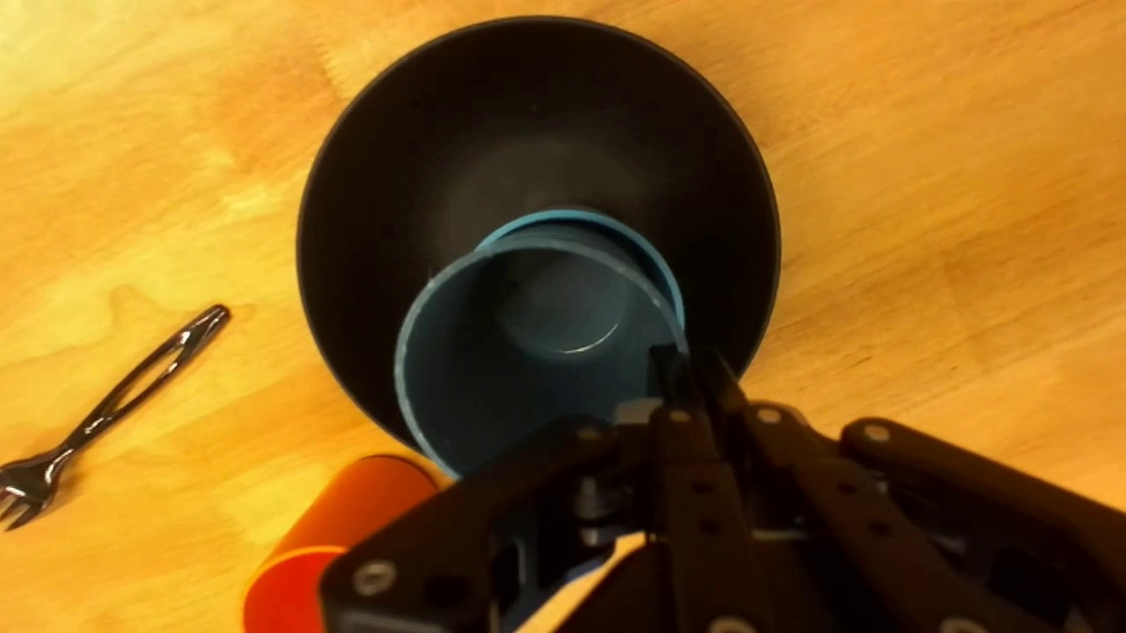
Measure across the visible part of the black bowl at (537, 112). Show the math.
Actual span: about 16.2 cm
Edge pixels: (298, 271), (761, 160)
Span in the image = sqrt((761 - 298)^2 + (271 - 160)^2) = 476 px
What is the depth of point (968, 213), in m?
0.292
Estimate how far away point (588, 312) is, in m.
0.242
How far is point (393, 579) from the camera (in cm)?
8.5
